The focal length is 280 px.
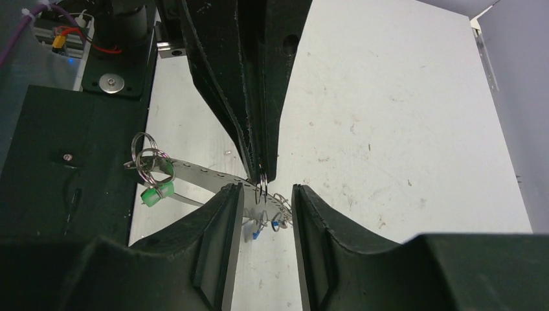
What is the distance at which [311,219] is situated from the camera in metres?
0.094

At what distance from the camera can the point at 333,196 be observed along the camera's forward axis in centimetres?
42.1

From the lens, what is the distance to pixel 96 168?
329 mm

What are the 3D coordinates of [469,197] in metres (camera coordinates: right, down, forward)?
(0.364, 0.079, 0.513)

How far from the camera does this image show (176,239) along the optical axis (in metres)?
0.075

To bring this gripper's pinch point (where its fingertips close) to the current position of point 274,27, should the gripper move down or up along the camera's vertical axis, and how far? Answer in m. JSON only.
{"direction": "up", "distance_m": 0.071}

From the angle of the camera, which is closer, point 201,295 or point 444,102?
point 201,295

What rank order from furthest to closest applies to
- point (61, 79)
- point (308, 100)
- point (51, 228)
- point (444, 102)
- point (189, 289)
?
point (444, 102) > point (308, 100) > point (61, 79) > point (51, 228) > point (189, 289)

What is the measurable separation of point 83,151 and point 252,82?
29.1 centimetres

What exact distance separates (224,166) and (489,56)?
29.05 inches

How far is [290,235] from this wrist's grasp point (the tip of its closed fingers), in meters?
0.249

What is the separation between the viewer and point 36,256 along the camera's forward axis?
0.032 meters

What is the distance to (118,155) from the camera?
341mm

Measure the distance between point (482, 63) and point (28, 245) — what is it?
0.884m

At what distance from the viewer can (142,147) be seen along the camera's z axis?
0.356 meters

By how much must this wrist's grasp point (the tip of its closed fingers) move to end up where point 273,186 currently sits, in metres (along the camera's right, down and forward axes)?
(0.005, 0.025, 0.246)

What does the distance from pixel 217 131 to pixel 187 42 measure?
0.262 meters

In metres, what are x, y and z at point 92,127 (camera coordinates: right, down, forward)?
(-0.220, -0.034, 0.341)

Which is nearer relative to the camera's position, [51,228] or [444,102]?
[51,228]

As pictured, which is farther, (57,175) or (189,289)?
(57,175)

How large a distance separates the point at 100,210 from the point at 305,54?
0.392m

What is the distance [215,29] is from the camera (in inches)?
4.26

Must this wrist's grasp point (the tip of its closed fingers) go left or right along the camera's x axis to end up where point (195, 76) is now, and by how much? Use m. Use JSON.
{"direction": "left", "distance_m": 0.041}

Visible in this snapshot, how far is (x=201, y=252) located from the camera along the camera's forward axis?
6.8 centimetres

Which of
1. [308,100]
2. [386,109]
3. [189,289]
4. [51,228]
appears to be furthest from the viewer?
[386,109]

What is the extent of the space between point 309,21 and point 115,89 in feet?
1.171

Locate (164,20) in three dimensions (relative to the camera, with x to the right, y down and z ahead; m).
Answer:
(-0.057, -0.071, 0.147)
